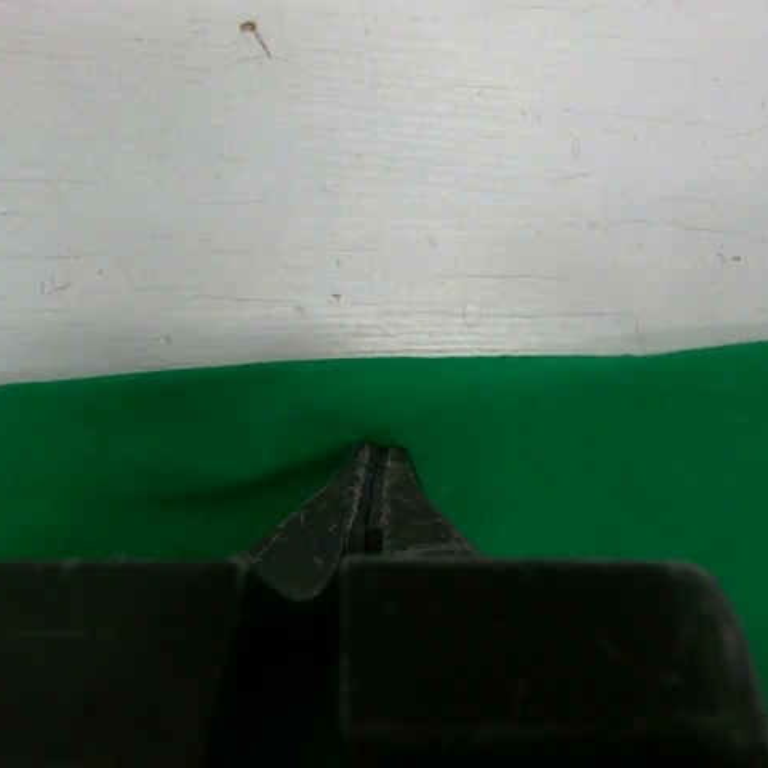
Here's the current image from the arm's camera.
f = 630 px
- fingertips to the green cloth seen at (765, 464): 10cm
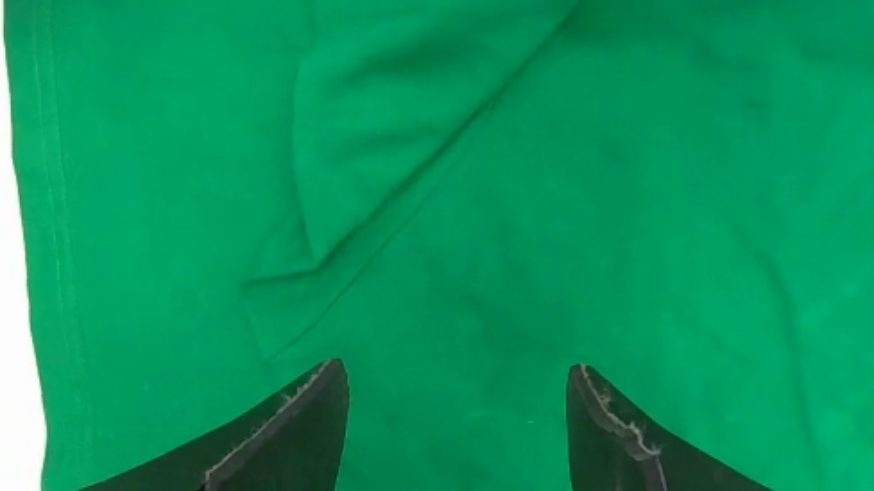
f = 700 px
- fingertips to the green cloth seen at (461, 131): 13cm
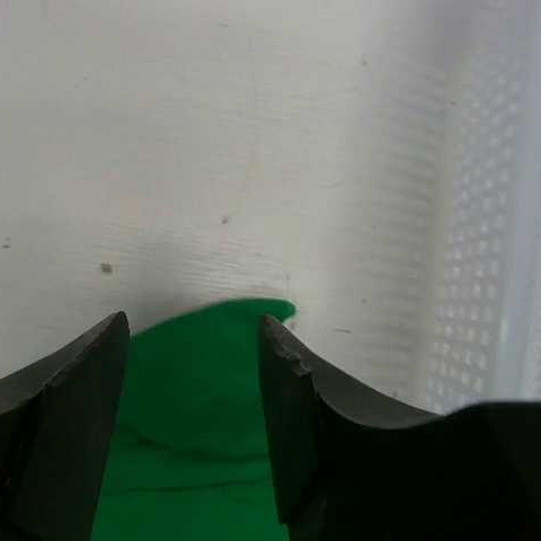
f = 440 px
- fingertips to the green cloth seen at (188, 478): 14cm
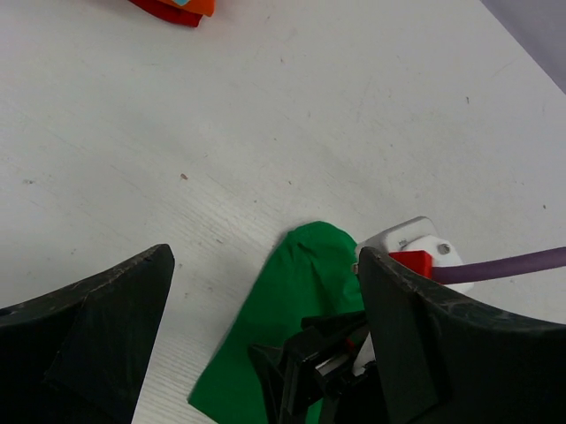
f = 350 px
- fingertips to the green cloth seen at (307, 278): 21cm
